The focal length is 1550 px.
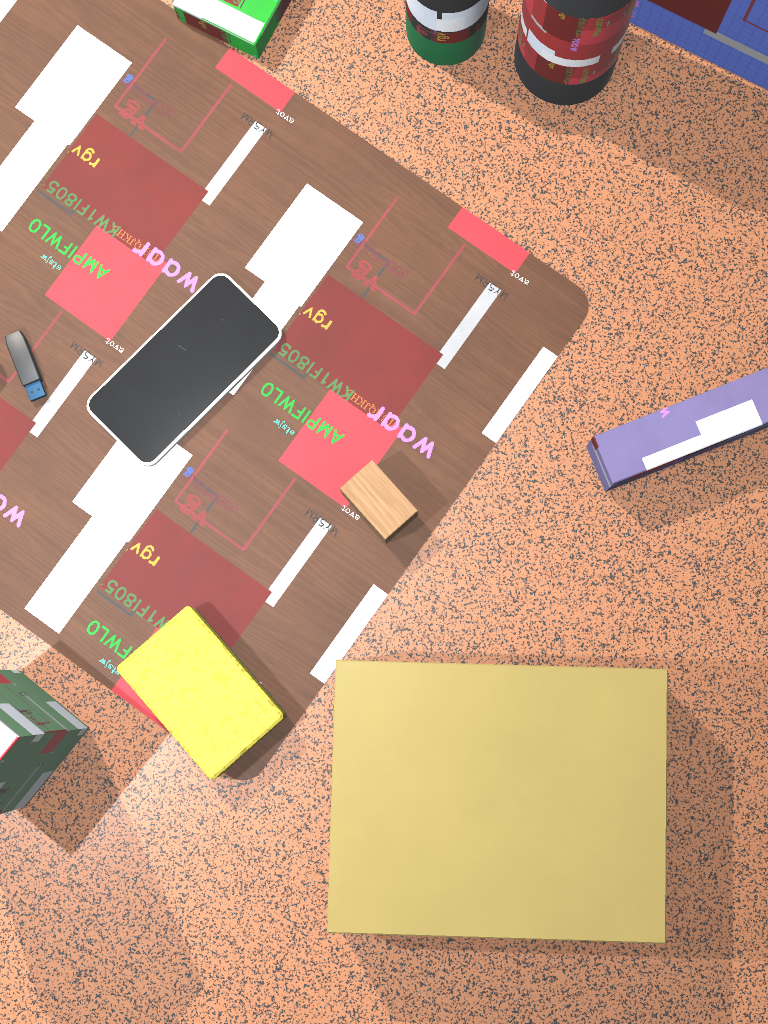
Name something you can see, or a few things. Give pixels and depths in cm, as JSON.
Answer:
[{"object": "box", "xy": [499, 801], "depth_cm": 101.7}, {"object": "phone", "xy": [184, 369], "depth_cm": 112.6}]

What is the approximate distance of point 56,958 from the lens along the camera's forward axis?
1.089 meters

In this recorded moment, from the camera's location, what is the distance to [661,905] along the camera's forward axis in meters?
1.007

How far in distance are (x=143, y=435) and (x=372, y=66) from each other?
0.326 m

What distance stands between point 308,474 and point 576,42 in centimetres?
35.3

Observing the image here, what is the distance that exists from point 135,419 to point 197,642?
0.172 metres

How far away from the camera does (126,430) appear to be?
44.14 inches

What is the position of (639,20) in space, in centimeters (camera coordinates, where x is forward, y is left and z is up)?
(140.8, -23.3, 44.8)

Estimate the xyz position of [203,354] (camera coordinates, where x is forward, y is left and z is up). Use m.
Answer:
(1.127, 0.132, 0.115)

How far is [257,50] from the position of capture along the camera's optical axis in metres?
1.144

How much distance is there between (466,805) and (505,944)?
0.437ft

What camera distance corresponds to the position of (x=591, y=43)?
3.420ft

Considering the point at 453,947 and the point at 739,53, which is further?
the point at 739,53

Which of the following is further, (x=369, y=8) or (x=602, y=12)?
(x=369, y=8)

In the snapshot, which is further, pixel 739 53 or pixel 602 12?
pixel 739 53

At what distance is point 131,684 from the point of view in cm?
107.7

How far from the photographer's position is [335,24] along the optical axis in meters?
1.162

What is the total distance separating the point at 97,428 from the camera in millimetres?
1130
